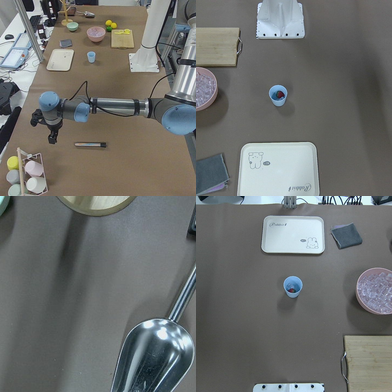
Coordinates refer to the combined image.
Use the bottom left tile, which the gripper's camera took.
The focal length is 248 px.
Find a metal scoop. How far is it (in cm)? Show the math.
Pixel: (154, 363)
Opposite edges: (148, 319), (194, 354)
Span in the image = sqrt((194 - 148)**2 + (354 - 319)**2) = 58 px
Real span ~ 7.9 cm
Depth = focal length * real span / span in the image = 248 * 7.9 / 58 = 33.8 cm
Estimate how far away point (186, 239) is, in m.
0.380
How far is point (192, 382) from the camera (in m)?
0.381
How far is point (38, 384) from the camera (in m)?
0.370
